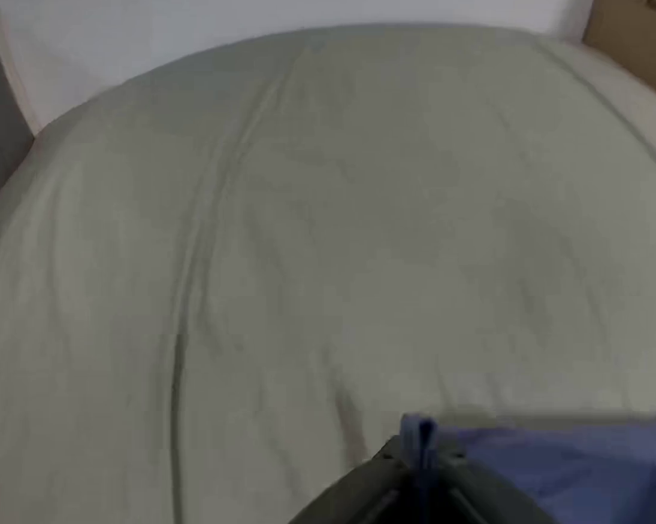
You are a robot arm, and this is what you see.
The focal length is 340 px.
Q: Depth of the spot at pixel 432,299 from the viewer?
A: I'd say 0.192m.
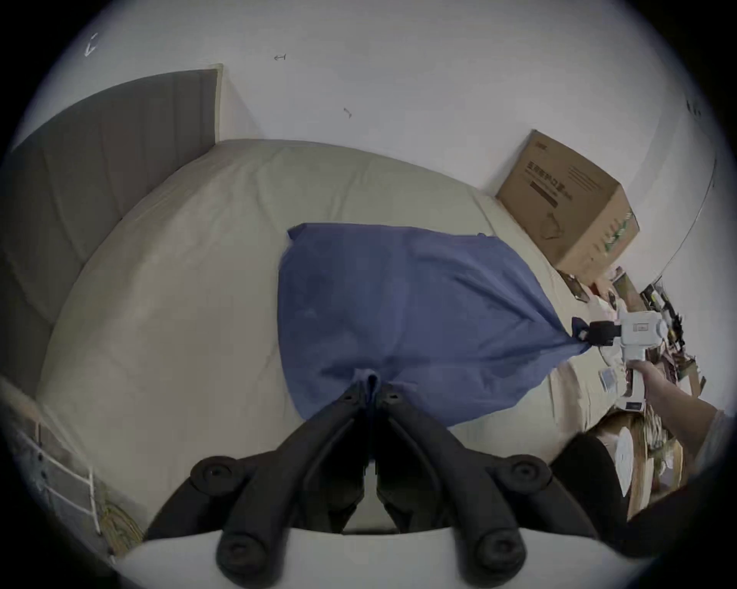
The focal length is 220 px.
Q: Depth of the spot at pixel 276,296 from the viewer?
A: I'd say 0.265m.
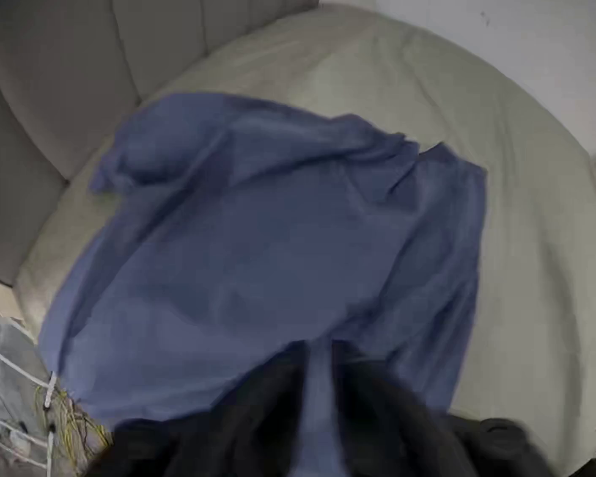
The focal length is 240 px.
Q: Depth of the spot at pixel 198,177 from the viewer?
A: I'd say 0.211m.
